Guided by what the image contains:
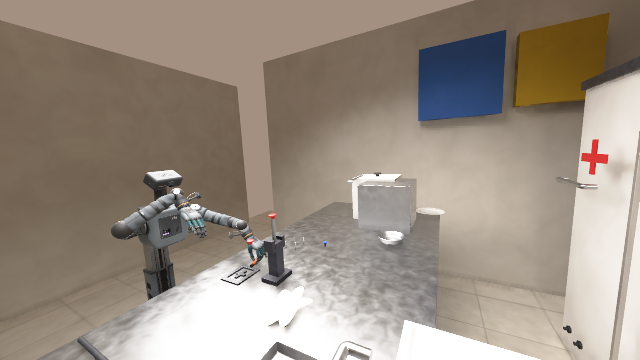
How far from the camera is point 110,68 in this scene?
3014 millimetres

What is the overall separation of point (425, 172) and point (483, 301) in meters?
1.428

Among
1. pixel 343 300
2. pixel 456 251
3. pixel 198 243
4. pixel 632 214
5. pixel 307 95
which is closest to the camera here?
pixel 343 300

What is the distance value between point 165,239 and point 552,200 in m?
3.311

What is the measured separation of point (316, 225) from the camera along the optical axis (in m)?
1.993

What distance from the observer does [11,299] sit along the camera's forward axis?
2353 millimetres

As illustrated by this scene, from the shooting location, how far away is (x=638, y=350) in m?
1.121

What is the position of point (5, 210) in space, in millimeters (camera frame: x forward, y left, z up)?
(2310, 3194, -310)

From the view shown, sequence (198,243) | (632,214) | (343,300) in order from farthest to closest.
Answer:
(198,243), (632,214), (343,300)

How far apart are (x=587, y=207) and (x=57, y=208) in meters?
4.956

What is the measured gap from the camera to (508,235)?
2.429m

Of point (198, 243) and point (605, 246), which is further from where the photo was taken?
point (198, 243)

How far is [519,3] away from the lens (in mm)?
2146

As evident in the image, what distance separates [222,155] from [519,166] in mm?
4600

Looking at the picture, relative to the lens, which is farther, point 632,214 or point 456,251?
point 456,251

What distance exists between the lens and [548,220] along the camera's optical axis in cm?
226.0

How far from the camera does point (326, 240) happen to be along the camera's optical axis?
1653 mm

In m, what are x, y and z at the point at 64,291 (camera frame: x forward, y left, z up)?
(2.685, 3.016, -1.316)

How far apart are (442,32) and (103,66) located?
4164 millimetres

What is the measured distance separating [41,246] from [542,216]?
5336mm

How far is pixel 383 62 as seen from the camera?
2.779 m

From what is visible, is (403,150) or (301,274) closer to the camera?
(301,274)

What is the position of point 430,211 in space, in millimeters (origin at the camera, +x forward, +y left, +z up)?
(2235, -1086, -309)
